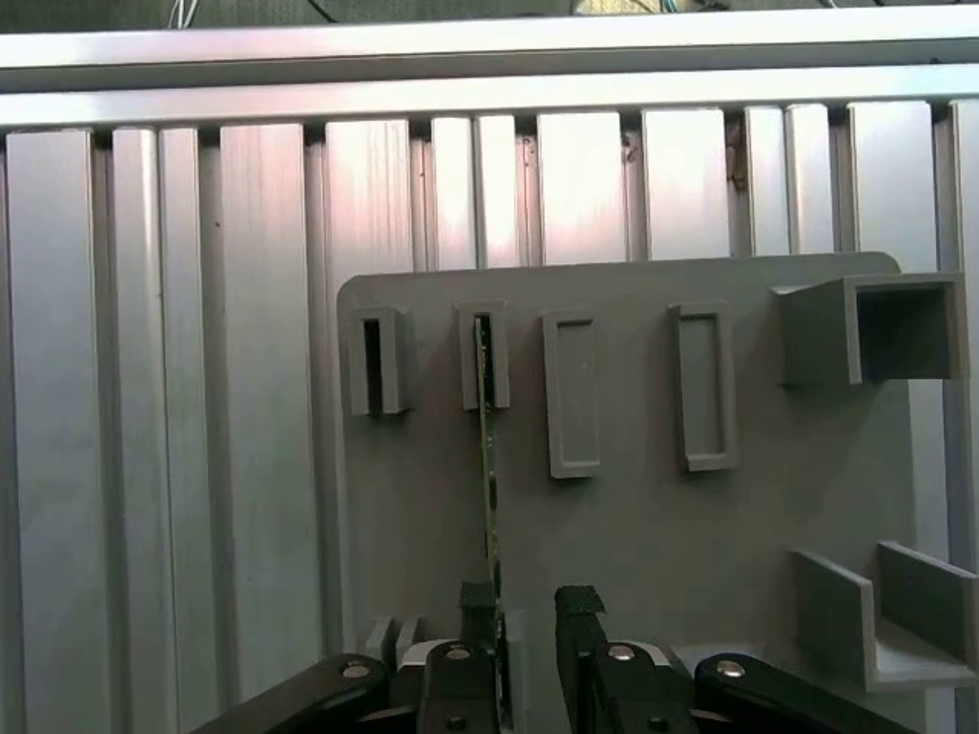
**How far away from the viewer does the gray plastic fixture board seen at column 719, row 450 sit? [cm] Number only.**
20.9

